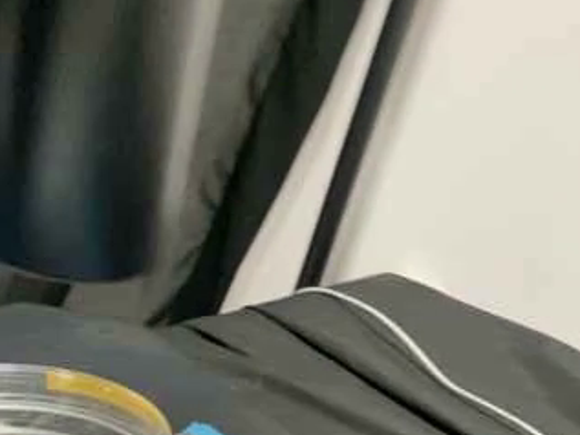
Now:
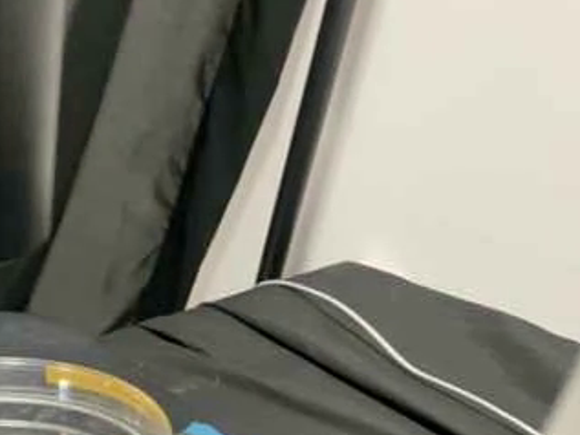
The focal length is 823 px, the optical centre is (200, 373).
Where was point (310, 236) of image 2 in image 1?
[352, 246]
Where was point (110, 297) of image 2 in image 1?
[149, 294]
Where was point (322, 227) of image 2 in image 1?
[365, 237]
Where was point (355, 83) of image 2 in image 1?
[408, 96]
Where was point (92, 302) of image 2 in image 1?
[130, 298]
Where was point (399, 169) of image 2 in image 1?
[447, 183]
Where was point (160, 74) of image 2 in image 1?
[213, 76]
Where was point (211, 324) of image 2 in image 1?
[252, 327]
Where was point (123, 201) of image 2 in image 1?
hidden
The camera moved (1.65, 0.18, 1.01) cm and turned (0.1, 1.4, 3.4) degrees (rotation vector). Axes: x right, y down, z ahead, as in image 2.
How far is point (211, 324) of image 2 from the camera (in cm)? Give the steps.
Same point in image 1: (252, 327)
Lens distortion: small
Corrected for the turn = (252, 327) rotated by (-0.1, -1.4, -3.4) degrees = (229, 326)
Shift in x = 229 - 211 = 18 px
Pixels from centre = 229 - 200 = 29 px
Depth = (focal length × move right - pixels from centre × move ahead) / shift = (823 × 1.65 - 29 × 1.01) / 18 = (1357.95 - 29.29) / 18 = 1328.66 / 18 = 73.8 cm
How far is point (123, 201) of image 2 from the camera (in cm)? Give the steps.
Same point in image 1: hidden, so can't triangulate
Depth by eye ≈ 103.1 cm
